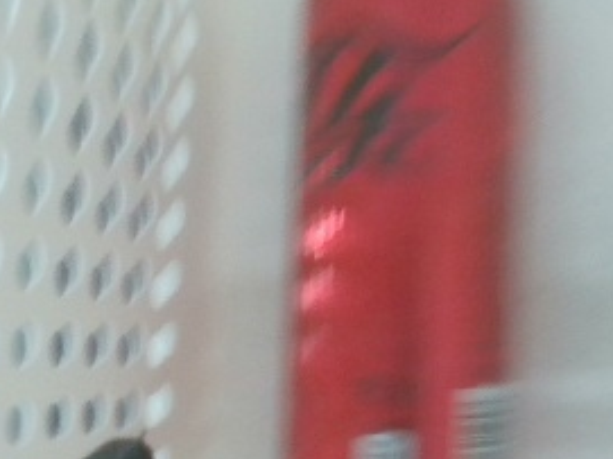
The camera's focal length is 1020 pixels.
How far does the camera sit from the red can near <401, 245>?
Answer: 20.7 cm.
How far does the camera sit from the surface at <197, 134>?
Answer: 27.7 cm.
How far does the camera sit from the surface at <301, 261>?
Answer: 22.0 cm.
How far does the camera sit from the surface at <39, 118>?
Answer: 21.6 cm.
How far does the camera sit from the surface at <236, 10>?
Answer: 28.8 cm.
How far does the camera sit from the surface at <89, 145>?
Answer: 23.2 cm.
